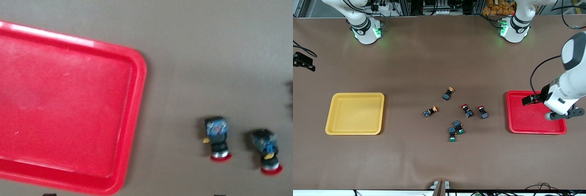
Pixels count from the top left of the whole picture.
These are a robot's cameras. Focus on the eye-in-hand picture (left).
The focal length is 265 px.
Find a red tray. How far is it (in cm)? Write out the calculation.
Location: (129, 115)
Edge pixels: (12, 180), (43, 30)
Apparent size = sqrt((43 - 12)**2 + (180 - 30)**2) = 153 px
Physical size ~ 26.3 cm
Distance from the camera = focal length * physical size / apparent size = 265 * 26.3 / 153 = 45.6 cm
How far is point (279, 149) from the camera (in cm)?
49.7
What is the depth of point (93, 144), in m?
0.479
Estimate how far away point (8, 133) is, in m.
0.469
